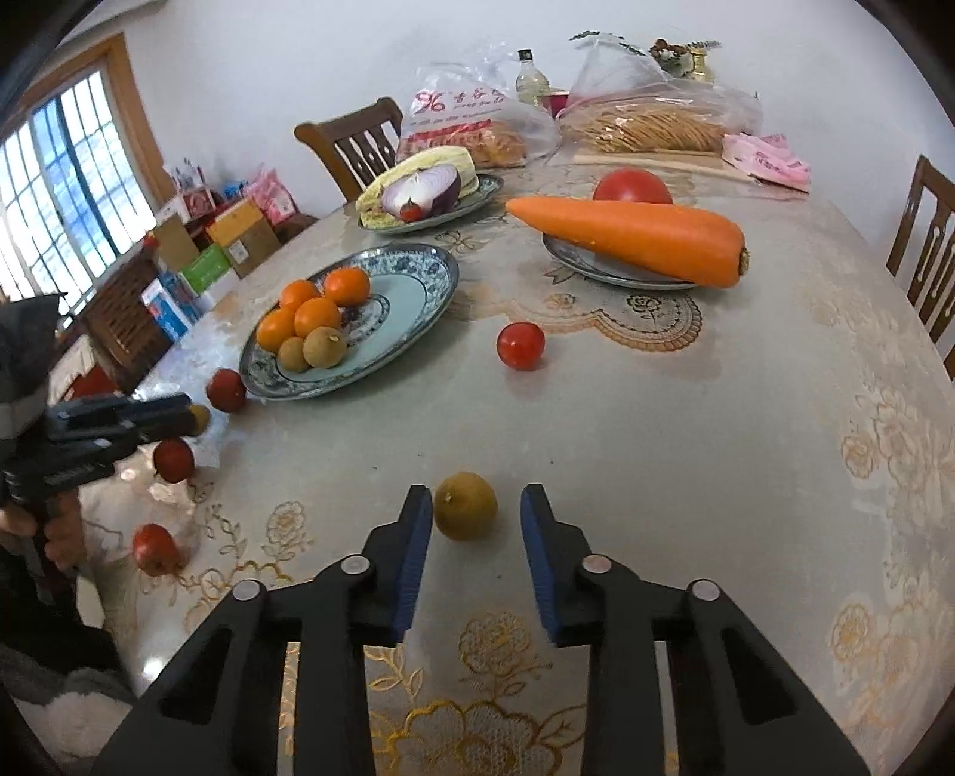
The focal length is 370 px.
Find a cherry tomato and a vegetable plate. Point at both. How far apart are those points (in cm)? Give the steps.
Cherry tomato: pixel (521, 345), depth: about 17.8 cm
Vegetable plate: pixel (464, 207), depth: about 33.3 cm
Difference across the image: about 17.1 cm
Depth difference = 33.3 - 17.8 = 15.5 cm
Distance = sqrt(difference across the image^2 + depth difference^2) = sqrt(17.1^2 + 15.5^2) = 23.1 cm
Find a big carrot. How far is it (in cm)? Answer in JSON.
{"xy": [627, 240], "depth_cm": 18.6}
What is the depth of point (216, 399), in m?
0.206
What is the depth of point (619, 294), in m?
0.219
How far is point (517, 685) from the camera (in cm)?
9.6
